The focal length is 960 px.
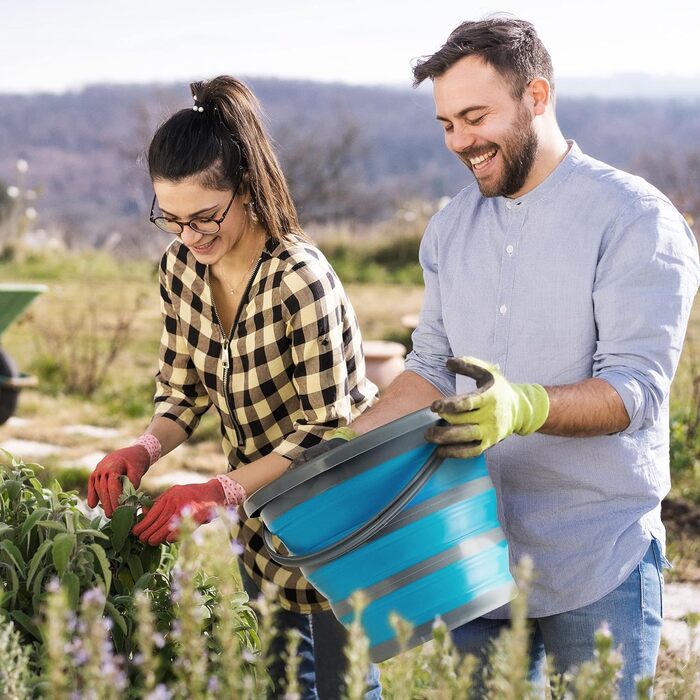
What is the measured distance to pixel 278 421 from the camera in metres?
1.87

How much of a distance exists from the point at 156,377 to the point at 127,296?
690cm

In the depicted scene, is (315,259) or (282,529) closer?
(282,529)

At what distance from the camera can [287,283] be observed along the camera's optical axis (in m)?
1.75

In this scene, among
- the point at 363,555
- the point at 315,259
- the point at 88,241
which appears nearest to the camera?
the point at 363,555

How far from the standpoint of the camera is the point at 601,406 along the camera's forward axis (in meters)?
1.32

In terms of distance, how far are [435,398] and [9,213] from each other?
13545 mm

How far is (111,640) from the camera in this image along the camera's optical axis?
4.04 feet

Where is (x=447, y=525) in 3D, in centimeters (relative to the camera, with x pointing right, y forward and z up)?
(13, 128, -23)

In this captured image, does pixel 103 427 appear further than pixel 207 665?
Yes

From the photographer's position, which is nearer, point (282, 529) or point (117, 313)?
point (282, 529)

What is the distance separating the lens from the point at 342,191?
19953mm

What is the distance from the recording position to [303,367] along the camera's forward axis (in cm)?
177

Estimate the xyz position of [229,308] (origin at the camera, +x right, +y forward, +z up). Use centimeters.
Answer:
(-24, 190, 8)

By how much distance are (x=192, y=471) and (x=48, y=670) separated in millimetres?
3543

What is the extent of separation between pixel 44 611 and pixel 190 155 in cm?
90

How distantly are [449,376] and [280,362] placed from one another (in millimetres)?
319

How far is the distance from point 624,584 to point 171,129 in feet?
3.67

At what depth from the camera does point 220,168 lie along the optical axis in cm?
175

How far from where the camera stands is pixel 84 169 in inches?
1414

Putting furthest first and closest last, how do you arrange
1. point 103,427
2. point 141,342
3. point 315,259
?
1. point 141,342
2. point 103,427
3. point 315,259

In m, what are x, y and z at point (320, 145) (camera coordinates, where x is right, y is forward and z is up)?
(-0.67, 21.62, 4.61)

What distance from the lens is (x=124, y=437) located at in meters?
5.18
